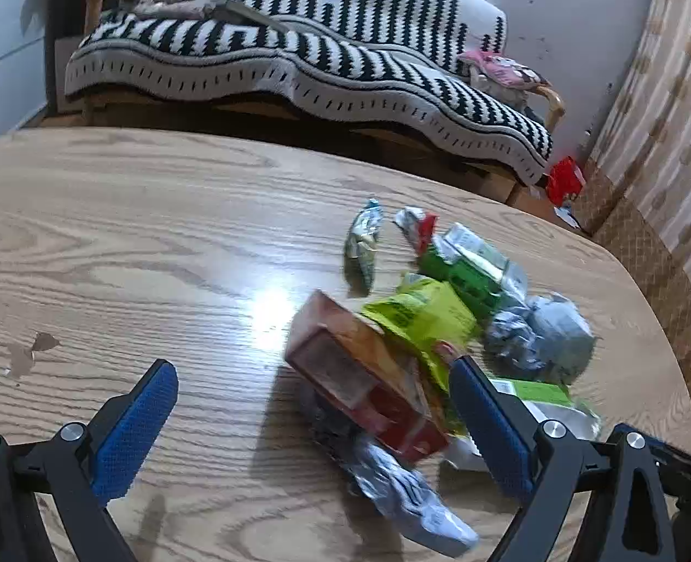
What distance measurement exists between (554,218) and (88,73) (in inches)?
94.06

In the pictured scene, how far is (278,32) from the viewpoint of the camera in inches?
30.27

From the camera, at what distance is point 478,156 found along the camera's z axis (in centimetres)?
101.0

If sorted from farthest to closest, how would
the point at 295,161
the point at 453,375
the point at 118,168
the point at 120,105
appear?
the point at 120,105
the point at 295,161
the point at 118,168
the point at 453,375

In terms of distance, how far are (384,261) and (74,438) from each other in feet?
0.854

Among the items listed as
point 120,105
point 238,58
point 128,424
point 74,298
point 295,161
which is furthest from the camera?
point 120,105

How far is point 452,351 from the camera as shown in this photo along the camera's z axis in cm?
19.2

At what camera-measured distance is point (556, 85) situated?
5.068 ft

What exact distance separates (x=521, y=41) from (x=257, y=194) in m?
1.953

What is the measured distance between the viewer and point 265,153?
34.6 cm

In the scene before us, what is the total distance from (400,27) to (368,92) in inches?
25.23

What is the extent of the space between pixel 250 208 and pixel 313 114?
2.217ft

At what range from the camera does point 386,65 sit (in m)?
0.837

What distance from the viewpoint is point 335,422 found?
16.0cm

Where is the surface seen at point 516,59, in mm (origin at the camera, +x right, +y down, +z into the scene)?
(1013, -1216, 1419)

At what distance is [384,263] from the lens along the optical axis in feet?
0.943

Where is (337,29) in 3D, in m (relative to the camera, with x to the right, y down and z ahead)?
(-0.002, -0.976, 1.044)

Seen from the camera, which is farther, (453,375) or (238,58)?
(238,58)

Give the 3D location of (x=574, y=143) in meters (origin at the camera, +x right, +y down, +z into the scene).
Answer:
(1.701, -0.952, 1.870)

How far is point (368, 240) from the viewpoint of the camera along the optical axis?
0.266 metres

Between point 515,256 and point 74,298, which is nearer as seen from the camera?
point 74,298

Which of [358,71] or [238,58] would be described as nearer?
[238,58]

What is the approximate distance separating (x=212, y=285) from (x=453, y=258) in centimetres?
19.4
